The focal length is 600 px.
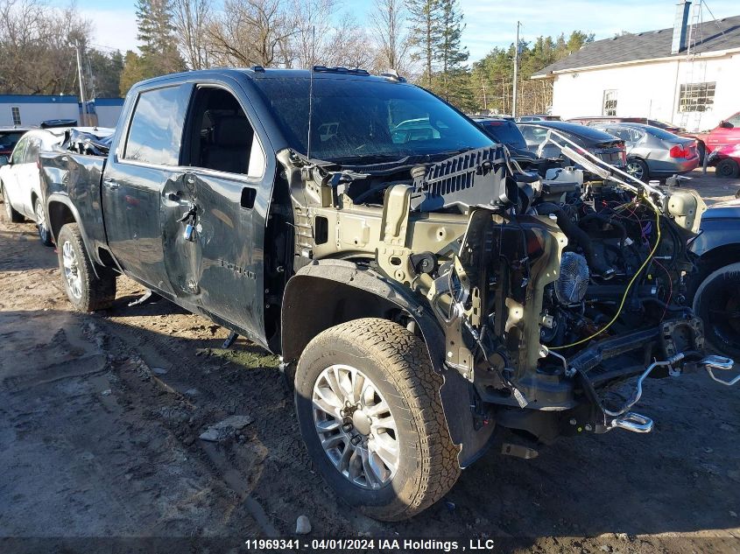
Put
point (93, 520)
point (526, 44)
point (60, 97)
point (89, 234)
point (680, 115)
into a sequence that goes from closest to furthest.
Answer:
point (93, 520) < point (89, 234) < point (680, 115) < point (60, 97) < point (526, 44)

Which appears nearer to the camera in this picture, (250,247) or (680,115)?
(250,247)

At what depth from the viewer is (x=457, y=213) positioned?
2773 millimetres

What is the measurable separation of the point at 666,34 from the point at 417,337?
32865 mm

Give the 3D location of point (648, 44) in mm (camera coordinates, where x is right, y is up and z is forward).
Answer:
(13652, 11420, 29469)

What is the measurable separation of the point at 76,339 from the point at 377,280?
384cm

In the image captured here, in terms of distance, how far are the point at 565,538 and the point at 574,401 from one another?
709 millimetres

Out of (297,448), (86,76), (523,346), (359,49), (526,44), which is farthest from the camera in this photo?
(86,76)

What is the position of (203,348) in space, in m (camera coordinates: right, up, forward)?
(-1.42, -0.61, 5.12)

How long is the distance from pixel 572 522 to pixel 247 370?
263cm

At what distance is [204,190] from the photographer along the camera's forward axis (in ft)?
12.2

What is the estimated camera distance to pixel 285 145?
10.9 ft

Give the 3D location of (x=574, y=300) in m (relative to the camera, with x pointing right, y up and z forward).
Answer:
(0.99, -0.11, 2.90)

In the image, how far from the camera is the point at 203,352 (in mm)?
5047

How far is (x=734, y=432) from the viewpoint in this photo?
149 inches

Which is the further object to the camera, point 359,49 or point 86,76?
point 86,76

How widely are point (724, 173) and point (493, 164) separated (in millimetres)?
17352

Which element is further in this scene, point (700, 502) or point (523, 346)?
point (700, 502)

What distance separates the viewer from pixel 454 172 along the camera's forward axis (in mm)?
2891

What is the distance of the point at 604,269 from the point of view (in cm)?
329

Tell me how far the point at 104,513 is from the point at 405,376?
1.73m

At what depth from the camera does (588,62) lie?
30922mm

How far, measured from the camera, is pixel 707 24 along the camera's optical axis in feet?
91.5
